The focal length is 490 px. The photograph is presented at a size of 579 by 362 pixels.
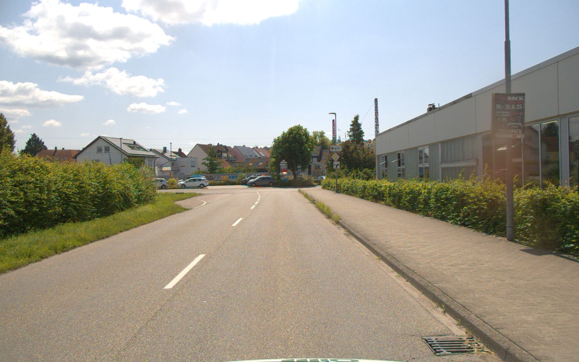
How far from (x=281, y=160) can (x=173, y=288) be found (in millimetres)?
68129

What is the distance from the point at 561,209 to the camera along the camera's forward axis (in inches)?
332

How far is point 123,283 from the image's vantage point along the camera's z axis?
741 cm

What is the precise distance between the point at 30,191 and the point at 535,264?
43.7 ft

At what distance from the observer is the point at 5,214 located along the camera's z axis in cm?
1276

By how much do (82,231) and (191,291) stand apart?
9281 millimetres

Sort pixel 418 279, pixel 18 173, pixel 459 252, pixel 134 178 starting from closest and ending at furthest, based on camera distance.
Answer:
pixel 418 279
pixel 459 252
pixel 18 173
pixel 134 178

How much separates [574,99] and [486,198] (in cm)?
370

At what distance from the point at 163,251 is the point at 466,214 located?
7757mm

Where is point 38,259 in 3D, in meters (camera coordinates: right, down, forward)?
(-5.38, 1.63, 10.25)

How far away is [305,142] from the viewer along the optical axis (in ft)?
247

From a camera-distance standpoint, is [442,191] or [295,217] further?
[295,217]

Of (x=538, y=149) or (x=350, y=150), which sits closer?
(x=538, y=149)

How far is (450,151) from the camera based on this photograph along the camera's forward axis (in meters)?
21.8

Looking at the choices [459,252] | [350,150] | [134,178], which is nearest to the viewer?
[459,252]

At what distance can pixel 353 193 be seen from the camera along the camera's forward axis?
1322 inches

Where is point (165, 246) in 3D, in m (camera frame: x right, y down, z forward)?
(-3.10, 1.56, 11.69)

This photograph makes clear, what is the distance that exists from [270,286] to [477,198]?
7.10 m

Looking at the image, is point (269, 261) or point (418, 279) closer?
point (418, 279)

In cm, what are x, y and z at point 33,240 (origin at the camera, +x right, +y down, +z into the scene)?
(-670, 153, 1252)

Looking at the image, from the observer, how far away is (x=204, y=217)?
20200mm

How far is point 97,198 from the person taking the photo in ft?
67.7

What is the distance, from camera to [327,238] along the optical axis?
1273 cm
